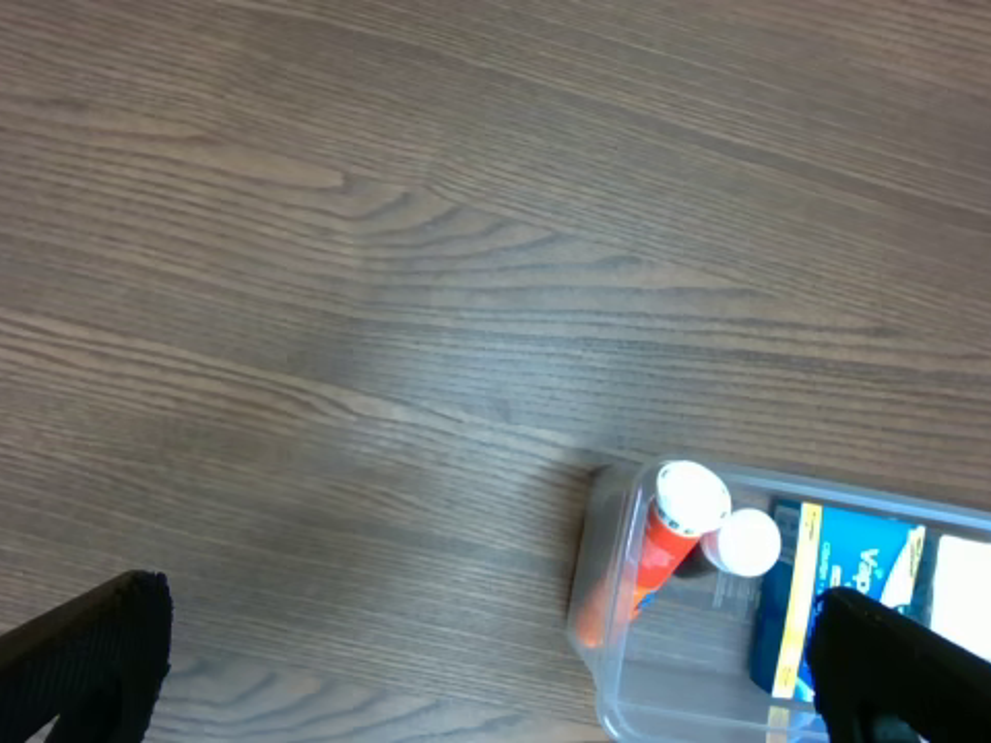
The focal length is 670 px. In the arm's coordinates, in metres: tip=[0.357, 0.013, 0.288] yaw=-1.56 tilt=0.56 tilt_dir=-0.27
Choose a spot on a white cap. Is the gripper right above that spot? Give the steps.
White cap: at (740, 547)
Going straight down, the gripper lands at: (396, 472)
Offset right in the image ≈ 0.146 m
Offset up in the image ≈ -0.025 m
Image right, in the arm's axes = (cos(yaw), sin(yaw)) = (cos(-1.56), sin(-1.56)) = (0.011, -1.000)
Image up, in the arm's axes = (-sin(yaw), cos(yaw)) = (1.000, 0.011)
Move = offset right · image right + offset up · image up = 0.146 · (0.011, -1.000) + (-0.025) · (1.000, 0.011) = (-0.023, -0.146) m
Goal = tip + move = (0.357, 0.013) + (-0.023, -0.146) = (0.334, -0.133) m
Distance to move = √((-0.023)² + (-0.146)²) = 0.148 m
Lined up (within 0.02 m)? 0.148 ≥ 0.02, so no
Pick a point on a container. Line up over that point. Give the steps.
Container: at (676, 690)
Going straight down, the gripper lands at: (396, 472)
Offset right in the image ≈ 0.169 m
Offset up in the image ≈ -0.129 m
Image right, in the arm's axes = (cos(yaw), sin(yaw)) = (cos(-1.56), sin(-1.56)) = (0.011, -1.000)
Image up, in the arm's axes = (-sin(yaw), cos(yaw)) = (1.000, 0.011)
Move = offset right · image right + offset up · image up = 0.169 · (0.011, -1.000) + (-0.129) · (1.000, 0.011) = (-0.127, -0.170) m
Goal = tip + move = (0.357, 0.013) + (-0.127, -0.170) = (0.230, -0.157) m
Distance to move = √((-0.127)² + (-0.170)²) = 0.212 m
Lined up to begin with (within 0.02 m)? 0.212 ≥ 0.02, so no
